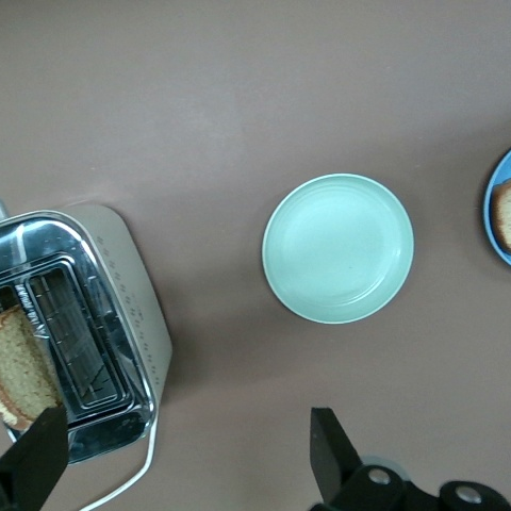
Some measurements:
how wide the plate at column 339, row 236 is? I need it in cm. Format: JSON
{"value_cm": 20}

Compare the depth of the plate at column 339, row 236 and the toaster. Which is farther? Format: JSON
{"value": "plate"}

